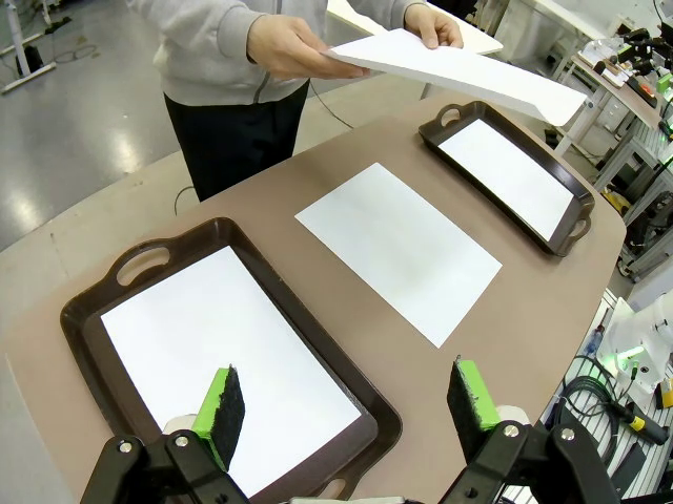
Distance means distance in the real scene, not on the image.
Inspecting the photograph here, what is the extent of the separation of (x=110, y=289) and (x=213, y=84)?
383 mm

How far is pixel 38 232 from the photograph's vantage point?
1.417 meters

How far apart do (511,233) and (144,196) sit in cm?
157.9

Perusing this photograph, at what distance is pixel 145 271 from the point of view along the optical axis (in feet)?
1.601

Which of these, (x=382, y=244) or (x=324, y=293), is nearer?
(x=324, y=293)

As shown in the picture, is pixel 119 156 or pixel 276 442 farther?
pixel 119 156

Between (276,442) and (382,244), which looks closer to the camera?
(276,442)

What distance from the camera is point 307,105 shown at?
224.3 centimetres

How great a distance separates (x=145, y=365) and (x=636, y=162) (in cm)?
324.9

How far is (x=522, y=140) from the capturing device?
813 mm

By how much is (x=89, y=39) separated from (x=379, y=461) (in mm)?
3641

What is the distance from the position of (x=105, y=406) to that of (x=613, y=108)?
14.147ft

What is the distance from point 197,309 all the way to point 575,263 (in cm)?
69.4

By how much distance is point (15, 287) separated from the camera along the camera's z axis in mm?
1255

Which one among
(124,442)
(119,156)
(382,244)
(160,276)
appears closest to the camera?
(124,442)

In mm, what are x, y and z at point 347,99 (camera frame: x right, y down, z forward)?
(89, -1042, 2360)

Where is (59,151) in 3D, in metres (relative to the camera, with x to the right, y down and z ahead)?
(-1.557, -0.596, 1.692)

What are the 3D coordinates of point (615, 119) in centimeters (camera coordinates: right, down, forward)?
(284.4, -139.1, 289.1)

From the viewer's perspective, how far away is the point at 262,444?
401 millimetres

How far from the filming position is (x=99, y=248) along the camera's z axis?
4.709 feet

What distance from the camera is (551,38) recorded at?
3.378 meters

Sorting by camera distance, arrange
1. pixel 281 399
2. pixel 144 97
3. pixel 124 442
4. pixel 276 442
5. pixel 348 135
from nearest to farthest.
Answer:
pixel 124 442
pixel 276 442
pixel 281 399
pixel 348 135
pixel 144 97

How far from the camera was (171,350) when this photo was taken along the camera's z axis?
43.9cm
